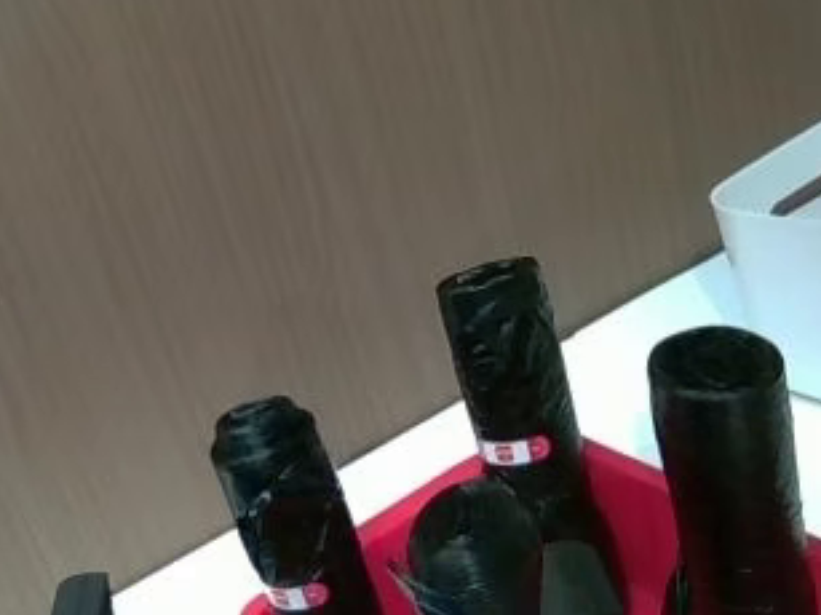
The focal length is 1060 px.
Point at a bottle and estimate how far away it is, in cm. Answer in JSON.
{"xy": [271, 461], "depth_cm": 38.4}
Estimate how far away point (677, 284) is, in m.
0.740
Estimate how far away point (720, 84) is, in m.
0.740
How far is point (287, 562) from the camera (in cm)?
38.9
